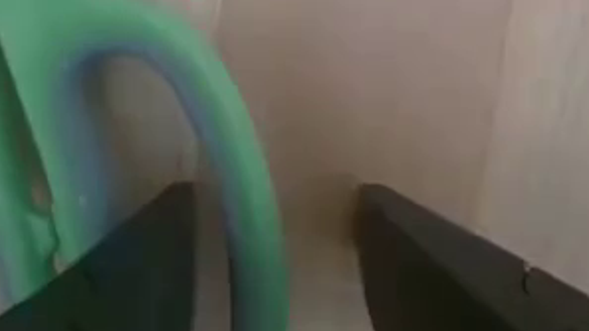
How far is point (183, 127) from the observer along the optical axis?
100 mm

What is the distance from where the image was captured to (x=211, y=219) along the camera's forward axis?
0.10 m

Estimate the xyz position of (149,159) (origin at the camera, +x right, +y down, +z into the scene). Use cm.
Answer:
(-2.3, -0.1, 10.0)

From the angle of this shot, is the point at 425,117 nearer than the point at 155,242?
No

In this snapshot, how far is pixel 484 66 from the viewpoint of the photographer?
0.10m

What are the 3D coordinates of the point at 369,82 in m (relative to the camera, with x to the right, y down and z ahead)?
(0.011, -0.013, 0.103)

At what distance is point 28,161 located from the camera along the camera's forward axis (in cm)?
9.6

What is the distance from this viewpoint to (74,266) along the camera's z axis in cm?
7.2

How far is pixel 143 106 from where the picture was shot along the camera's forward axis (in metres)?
0.10

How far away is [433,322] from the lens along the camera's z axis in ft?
0.28

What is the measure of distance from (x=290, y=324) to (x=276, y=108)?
3.5 centimetres

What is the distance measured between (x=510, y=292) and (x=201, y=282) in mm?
49

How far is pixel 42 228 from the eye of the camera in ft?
0.31

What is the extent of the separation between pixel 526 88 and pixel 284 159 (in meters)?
0.04

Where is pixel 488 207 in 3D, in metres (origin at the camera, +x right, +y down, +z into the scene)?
(0.030, 0.006, 0.109)

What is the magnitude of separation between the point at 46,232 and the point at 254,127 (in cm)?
3.6

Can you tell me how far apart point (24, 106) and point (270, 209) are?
40mm

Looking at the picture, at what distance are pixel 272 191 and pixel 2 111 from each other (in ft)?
0.14

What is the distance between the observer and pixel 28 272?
95 mm
